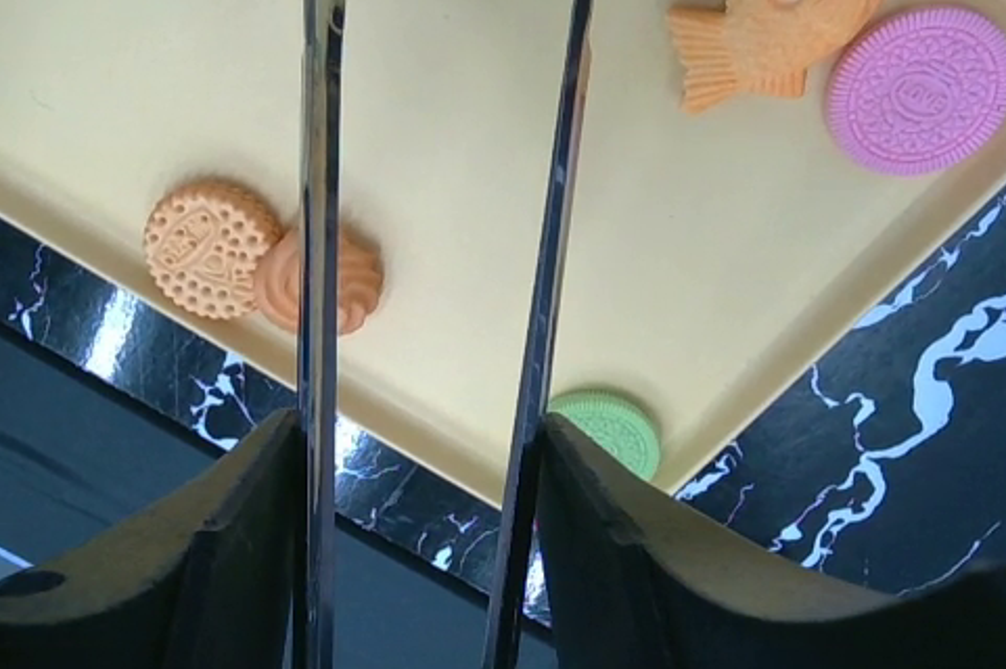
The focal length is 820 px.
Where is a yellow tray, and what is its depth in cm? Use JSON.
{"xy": [67, 61], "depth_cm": 26.0}
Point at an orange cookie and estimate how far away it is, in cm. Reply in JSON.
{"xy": [206, 235], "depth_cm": 27.0}
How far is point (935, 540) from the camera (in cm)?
29.2
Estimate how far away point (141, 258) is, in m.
0.29
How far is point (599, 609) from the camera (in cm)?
9.4
